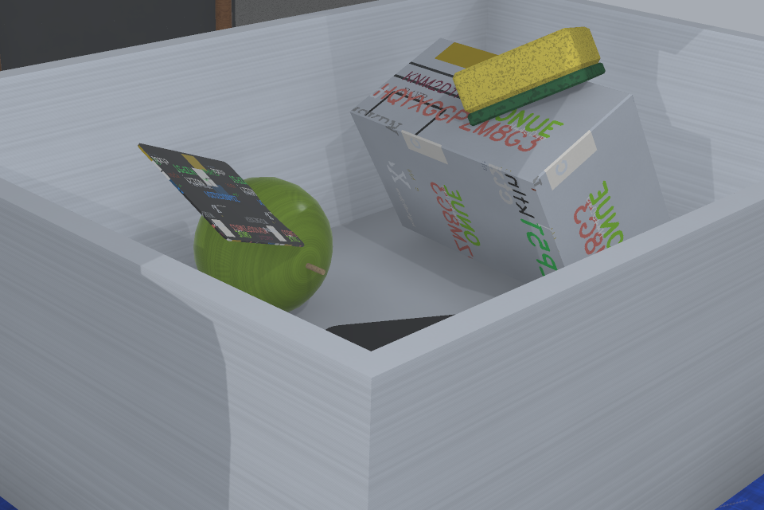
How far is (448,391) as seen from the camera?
34.5 centimetres

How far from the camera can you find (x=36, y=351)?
1.430 feet

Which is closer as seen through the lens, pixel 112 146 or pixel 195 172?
pixel 195 172

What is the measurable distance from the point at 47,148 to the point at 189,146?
7.9 centimetres

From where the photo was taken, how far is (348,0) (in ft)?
18.902

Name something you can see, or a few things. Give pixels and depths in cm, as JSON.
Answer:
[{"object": "box", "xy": [511, 167], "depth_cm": 58.5}]

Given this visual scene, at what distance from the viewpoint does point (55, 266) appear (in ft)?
1.354

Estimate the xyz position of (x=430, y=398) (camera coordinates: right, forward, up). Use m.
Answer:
(0.012, 0.340, -0.036)

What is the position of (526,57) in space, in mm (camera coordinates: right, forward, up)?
(65, 605, 89)

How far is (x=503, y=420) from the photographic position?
1.207 ft

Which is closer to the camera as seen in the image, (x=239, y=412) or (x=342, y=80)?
(x=239, y=412)

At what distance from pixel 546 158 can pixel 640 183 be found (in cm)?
6.1

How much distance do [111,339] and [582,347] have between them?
140 mm

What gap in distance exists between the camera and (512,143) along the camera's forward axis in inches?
23.56

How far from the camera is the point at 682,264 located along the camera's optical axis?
16.40 inches

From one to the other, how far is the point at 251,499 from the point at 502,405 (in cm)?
7.4

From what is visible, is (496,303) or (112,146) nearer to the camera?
(496,303)

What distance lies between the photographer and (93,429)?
1.386 ft
